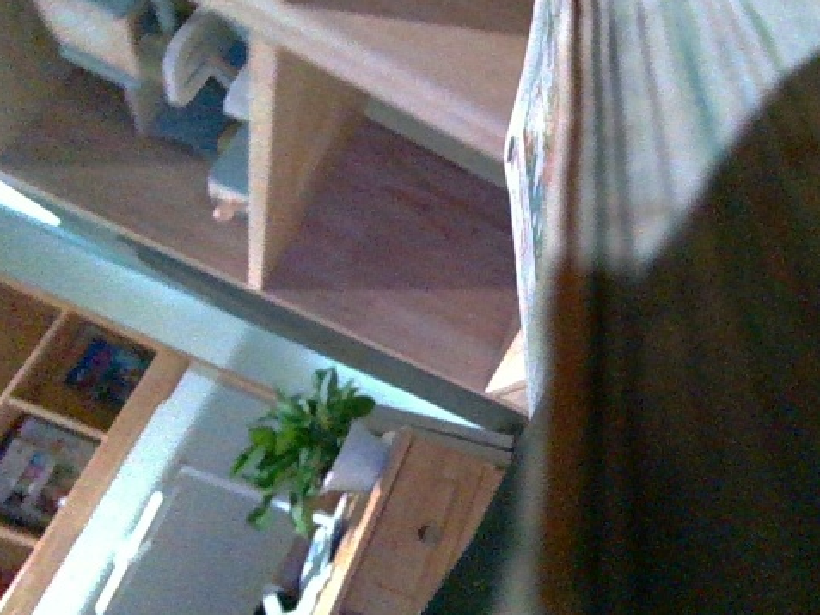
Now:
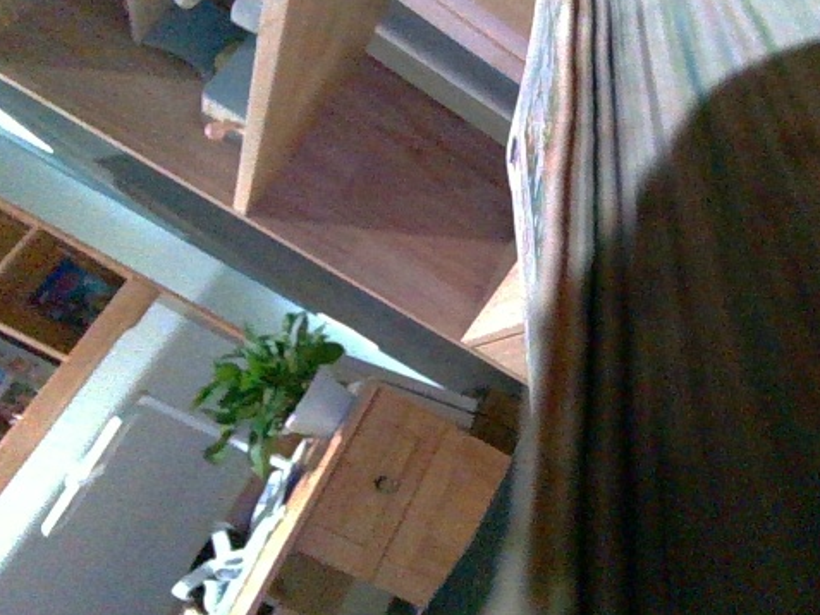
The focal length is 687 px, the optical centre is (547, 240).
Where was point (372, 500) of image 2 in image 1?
[416, 551]
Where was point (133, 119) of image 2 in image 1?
[144, 209]
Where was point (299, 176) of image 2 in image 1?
[310, 245]
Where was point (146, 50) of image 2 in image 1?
[150, 142]
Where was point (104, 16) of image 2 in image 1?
[107, 112]
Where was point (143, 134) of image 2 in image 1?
[155, 223]
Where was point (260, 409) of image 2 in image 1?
[298, 470]
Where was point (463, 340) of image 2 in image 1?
[487, 391]
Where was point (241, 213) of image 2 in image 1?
[256, 288]
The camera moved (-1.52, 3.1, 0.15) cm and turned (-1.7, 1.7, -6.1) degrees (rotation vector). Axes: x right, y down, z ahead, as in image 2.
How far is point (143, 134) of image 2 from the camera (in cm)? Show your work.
In image 1: (155, 223)
Lens distortion: small
Without the rotation = (155, 223) rotated by (1.7, -1.7, 6.1) degrees = (132, 159)
Parallax in y = 159 − 134 = 25 px
Pixels from centre = 159 − 240 = -81 px
Depth = (focal length × move down − pixels from centre × move ahead) ÷ parallax = (687 × 3.1 − (-81) × 0.15) ÷ 25 = (2129.7 − (-12.15)) ÷ 25 = 2141.85 ÷ 25 = 85.7 cm
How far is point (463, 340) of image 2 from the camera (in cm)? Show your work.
In image 1: (487, 391)
Lens distortion: small
Without the rotation = (487, 391) rotated by (1.7, -1.7, 6.1) degrees = (452, 362)
Parallax in y = 362 − 340 = 22 px
Pixels from centre = 362 − 240 = 122 px
Depth = (focal length × move down − pixels from centre × move ahead) ÷ parallax = (687 × 3.1 − 122 × 0.15) ÷ 22 = (2129.7 − 18.3) ÷ 22 = 2111.4 ÷ 22 = 96.0 cm
